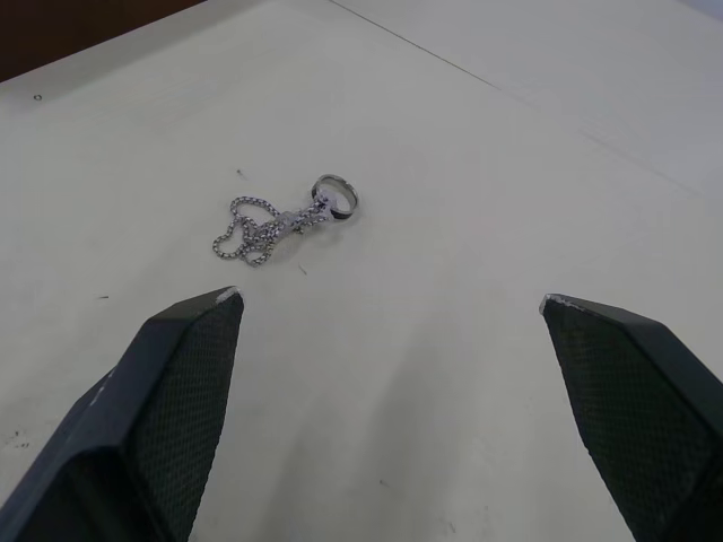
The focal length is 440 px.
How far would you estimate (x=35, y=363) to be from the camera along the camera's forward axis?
0.13 meters

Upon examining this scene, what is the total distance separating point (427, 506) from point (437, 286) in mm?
80

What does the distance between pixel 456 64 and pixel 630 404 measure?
25.3 cm

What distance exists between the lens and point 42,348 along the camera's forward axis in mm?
130

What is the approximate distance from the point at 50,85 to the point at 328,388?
0.17 m

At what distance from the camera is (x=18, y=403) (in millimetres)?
121

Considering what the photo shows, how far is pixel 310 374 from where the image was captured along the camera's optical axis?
5.72 inches

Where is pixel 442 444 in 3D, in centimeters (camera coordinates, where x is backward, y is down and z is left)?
(-14.4, 5.7, -2.6)

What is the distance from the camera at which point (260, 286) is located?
6.29 inches

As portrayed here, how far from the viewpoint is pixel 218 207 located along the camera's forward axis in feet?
0.57

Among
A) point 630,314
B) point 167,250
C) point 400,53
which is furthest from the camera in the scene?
point 400,53

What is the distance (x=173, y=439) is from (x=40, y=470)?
0.02 m

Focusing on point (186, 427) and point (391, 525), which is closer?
point (186, 427)

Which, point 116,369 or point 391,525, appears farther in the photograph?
point 391,525

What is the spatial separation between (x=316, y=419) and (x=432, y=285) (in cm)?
7.1

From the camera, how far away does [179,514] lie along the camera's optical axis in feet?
0.22

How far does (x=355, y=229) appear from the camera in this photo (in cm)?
18.4

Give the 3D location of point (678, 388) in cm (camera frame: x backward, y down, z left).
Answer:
(-6.2, 1.7, -4.5)

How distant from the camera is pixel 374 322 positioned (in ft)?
0.54

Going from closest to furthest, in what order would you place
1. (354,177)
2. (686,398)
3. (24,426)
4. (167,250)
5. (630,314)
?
(686,398) < (630,314) < (24,426) < (167,250) < (354,177)

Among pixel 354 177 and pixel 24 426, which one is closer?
pixel 24 426

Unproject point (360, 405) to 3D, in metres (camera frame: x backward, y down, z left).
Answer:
(-0.145, 0.045, 0.000)

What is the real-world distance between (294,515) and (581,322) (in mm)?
91
